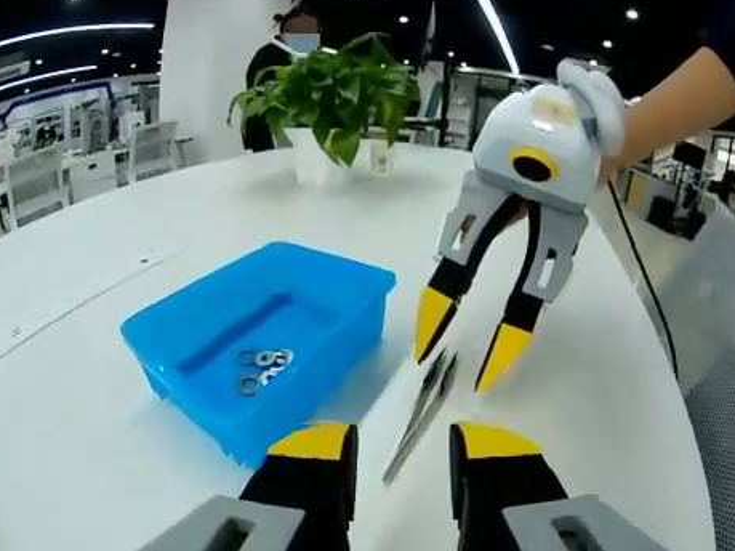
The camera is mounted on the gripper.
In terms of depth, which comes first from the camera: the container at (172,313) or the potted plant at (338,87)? container
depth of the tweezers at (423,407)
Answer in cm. 20.4
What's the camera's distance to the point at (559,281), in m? 0.187
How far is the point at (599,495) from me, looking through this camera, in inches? 5.0
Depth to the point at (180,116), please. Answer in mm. 2731
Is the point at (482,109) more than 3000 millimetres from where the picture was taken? Yep
